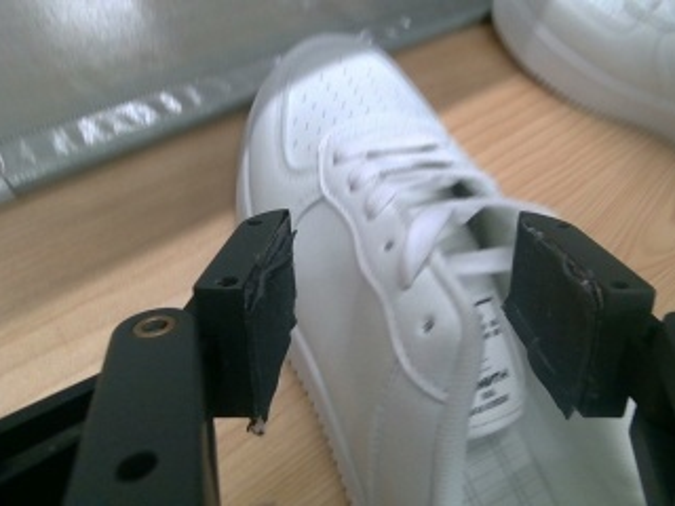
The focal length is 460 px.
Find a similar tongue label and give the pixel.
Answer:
(488, 380)

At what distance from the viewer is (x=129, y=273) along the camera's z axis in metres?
0.21

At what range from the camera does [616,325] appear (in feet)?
0.25

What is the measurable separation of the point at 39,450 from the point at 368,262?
9.5 centimetres

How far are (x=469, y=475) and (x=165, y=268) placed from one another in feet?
0.51

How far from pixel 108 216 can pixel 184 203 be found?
0.03 m

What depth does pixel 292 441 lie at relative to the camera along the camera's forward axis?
19.1 cm

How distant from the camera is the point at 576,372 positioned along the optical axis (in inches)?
3.24

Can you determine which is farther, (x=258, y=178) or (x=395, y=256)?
(x=258, y=178)

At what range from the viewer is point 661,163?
0.31m

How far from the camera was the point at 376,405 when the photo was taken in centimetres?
12.8

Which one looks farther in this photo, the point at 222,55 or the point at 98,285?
the point at 222,55

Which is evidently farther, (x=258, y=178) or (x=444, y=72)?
(x=444, y=72)

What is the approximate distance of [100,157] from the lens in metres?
0.23

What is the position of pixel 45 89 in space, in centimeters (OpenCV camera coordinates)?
(-14.5, -8.2, 24.0)

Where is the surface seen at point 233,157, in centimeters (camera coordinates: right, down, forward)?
(-5.4, -5.1, 24.7)

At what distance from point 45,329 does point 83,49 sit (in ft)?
0.51

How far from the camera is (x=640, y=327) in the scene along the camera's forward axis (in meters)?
0.07
